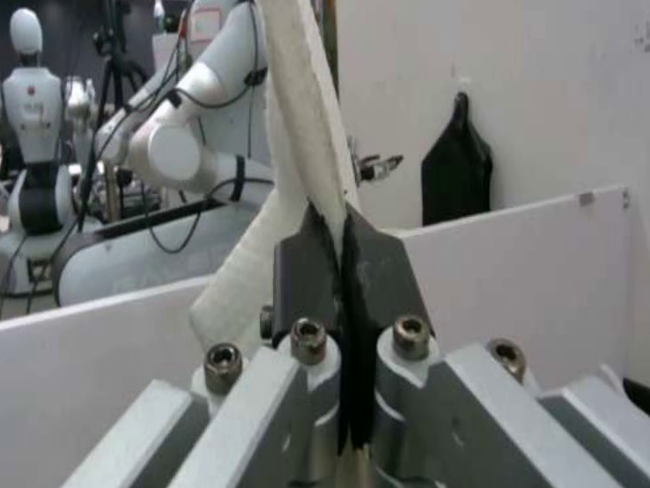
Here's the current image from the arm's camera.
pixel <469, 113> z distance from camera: 1.423 m
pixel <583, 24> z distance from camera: 1.112 m
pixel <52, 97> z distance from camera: 2.222 m
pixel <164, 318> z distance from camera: 0.547 m
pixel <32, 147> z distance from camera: 2.166 m
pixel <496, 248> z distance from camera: 0.835 m
